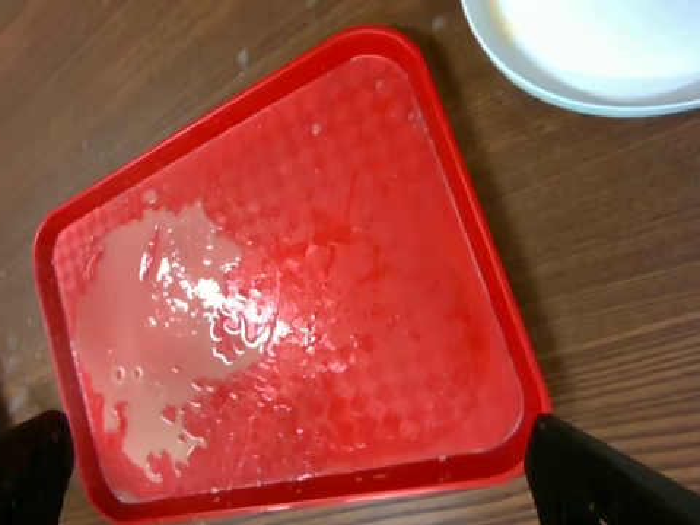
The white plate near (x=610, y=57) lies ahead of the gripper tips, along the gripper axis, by 21.0 centimetres.
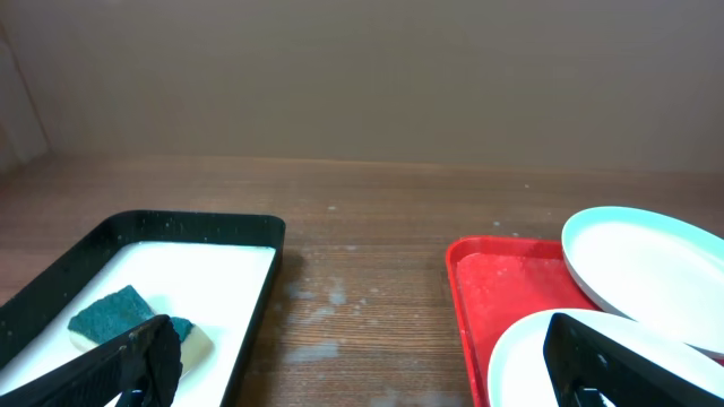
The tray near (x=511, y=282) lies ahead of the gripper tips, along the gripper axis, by 22.4 centimetres.
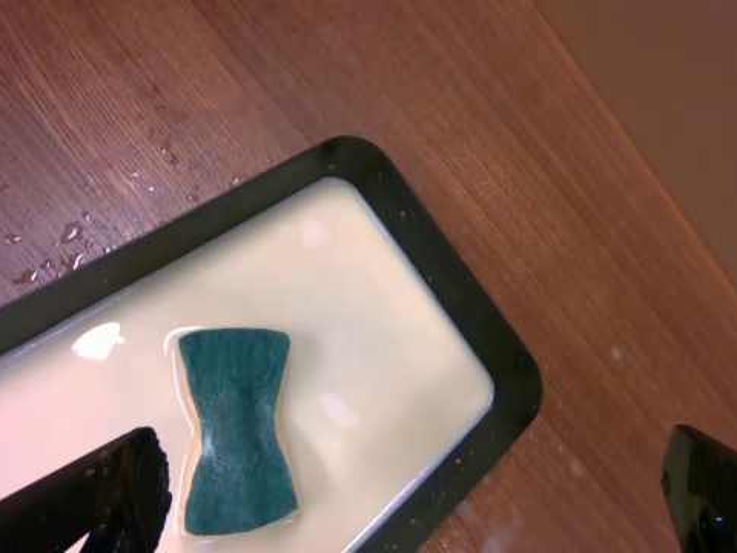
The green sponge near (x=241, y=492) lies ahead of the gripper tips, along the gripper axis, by 7.9 centimetres.
